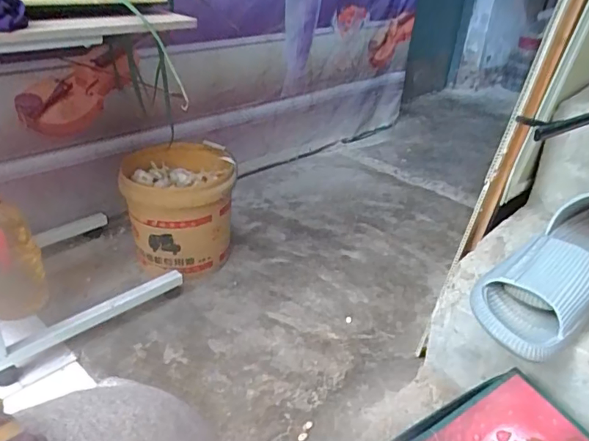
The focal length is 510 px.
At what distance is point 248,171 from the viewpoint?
167.6 centimetres

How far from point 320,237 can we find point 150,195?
18.54 inches

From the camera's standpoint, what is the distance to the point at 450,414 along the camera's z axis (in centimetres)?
53.7

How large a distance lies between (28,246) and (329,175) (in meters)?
0.914

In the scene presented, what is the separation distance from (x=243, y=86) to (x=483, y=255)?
0.893 metres

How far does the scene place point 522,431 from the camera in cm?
51.5

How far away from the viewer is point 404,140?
6.079 ft

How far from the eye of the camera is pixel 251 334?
3.427 ft

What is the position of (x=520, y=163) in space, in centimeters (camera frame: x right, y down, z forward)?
(32.3, -8.1, 72.5)

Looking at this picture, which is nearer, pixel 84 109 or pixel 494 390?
pixel 494 390

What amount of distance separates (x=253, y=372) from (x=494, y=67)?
73.31 inches

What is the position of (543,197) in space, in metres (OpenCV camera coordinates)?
(0.365, -0.034, 0.741)

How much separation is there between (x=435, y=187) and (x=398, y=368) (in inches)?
30.98

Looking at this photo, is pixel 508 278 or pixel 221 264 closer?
pixel 508 278

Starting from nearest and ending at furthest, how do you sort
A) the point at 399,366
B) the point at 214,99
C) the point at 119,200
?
the point at 399,366 < the point at 119,200 < the point at 214,99

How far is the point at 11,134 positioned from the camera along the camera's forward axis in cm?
110.1

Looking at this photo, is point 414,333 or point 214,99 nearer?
point 414,333

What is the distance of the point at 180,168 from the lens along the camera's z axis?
121.3 centimetres

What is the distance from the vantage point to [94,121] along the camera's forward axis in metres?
1.192

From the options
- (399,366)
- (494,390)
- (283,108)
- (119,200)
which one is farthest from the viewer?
(283,108)

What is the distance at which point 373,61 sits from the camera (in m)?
1.747

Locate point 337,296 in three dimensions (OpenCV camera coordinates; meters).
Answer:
(0.097, 0.171, 1.145)

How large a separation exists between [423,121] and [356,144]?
1.127ft
